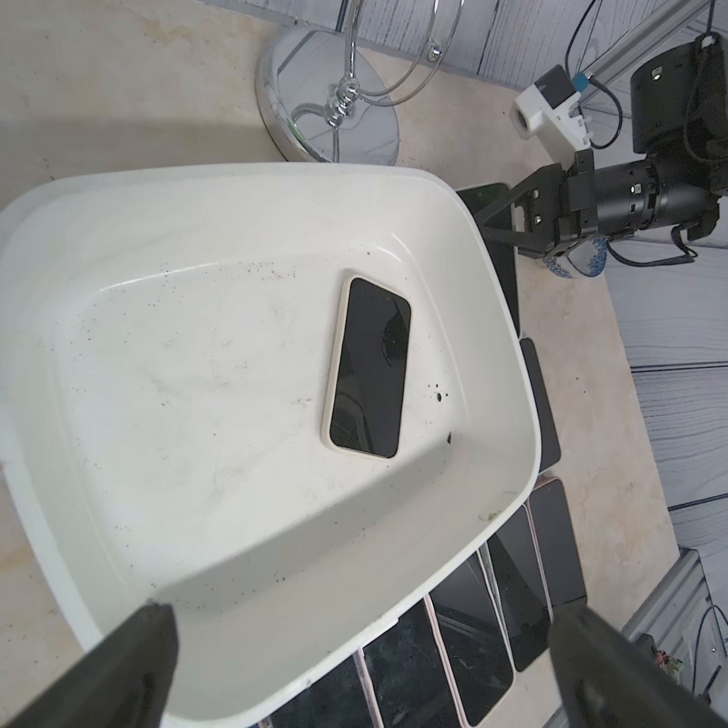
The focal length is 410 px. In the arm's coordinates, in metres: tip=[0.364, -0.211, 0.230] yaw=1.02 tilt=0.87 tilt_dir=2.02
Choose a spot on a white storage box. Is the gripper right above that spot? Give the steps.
White storage box: pixel (8, 283)
Spot straight below the gripper: (177, 530)
Error right in the picture ≈ -0.093 m
Error up in the picture ≈ 0.108 m
Picture right, in the arm's axes = (cos(yaw), sin(yaw)) = (cos(1.02), sin(1.02)) = (0.523, 0.852)
Picture up, in the arm's axes = (-sin(yaw), cos(yaw)) = (-0.852, 0.523)
Move = error right · picture right + error up · picture up = -0.093 · (0.523, 0.852) + 0.108 · (-0.852, 0.523) = (-0.141, -0.023) m
Target = tip + move = (0.364, -0.211) + (-0.141, -0.023) = (0.223, -0.234) m
Length of the move = √((-0.141)² + (-0.023)²) = 0.143 m
Lined up (within 0.02 m)? 0.143 ≥ 0.02, so no
